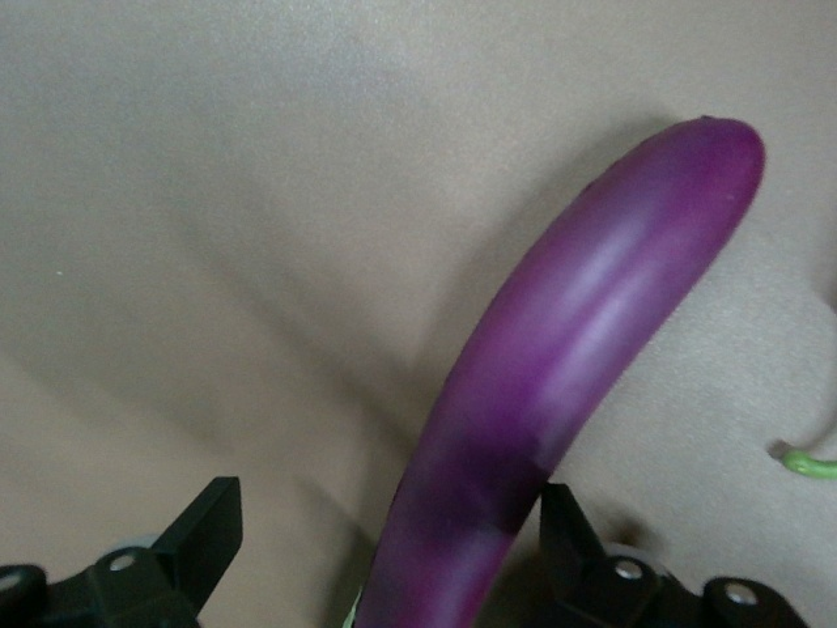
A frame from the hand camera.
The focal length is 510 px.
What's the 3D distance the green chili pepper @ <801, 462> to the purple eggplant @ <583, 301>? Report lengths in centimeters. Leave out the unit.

10.0

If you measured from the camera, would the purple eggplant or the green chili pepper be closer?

purple eggplant

